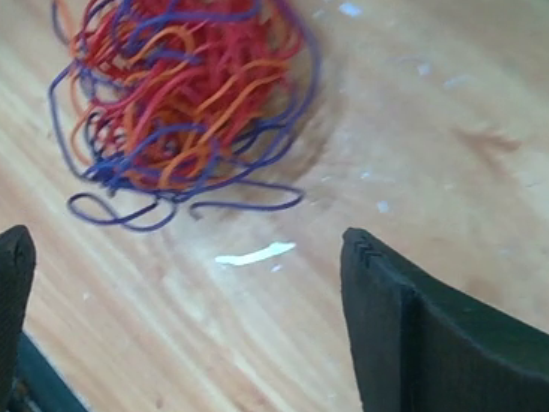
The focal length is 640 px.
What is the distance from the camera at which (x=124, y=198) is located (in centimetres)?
29.0

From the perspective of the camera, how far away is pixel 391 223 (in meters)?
0.255

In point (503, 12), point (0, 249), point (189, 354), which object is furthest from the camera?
point (189, 354)

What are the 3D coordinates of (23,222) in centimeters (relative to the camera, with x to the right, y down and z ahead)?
(-12.4, 0.8, 30.8)

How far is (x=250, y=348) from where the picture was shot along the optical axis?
0.274m

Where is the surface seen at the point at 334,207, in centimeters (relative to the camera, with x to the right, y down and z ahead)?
(2.3, 0.0, 26.1)

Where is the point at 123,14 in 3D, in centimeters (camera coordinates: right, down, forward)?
(-6.0, -7.6, 24.6)

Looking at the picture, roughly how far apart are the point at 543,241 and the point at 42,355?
23.1 cm

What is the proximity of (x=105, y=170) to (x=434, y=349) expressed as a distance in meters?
0.180

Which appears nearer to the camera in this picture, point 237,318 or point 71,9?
point 237,318

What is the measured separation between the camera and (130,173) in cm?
23.6

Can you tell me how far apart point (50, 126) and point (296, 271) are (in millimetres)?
139

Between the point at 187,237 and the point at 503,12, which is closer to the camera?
the point at 503,12

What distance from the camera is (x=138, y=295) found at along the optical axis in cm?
28.9

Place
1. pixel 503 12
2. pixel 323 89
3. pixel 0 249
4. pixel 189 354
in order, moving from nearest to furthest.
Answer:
1. pixel 0 249
2. pixel 503 12
3. pixel 323 89
4. pixel 189 354

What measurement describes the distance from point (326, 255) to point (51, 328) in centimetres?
13.9

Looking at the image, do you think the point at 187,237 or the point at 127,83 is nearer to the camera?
the point at 127,83

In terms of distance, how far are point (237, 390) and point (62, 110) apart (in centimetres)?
15.2

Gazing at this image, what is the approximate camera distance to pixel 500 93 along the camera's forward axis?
9.53 inches

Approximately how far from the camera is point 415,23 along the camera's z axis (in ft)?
0.822

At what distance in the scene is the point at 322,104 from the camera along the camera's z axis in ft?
0.860

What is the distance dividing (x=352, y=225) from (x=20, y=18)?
7.64 inches

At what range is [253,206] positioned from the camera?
10.69 inches
